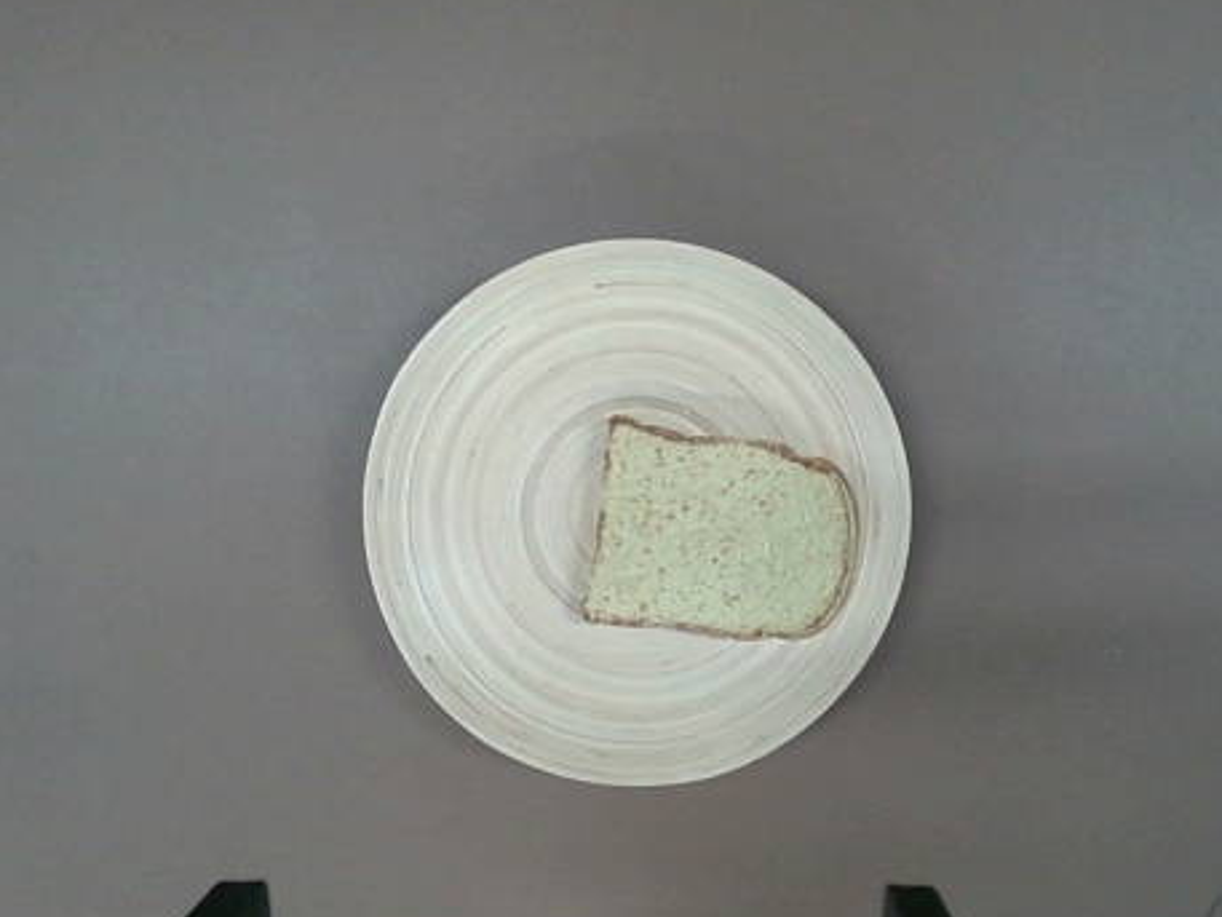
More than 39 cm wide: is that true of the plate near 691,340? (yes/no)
No.
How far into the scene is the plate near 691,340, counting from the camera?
Approx. 566 mm.
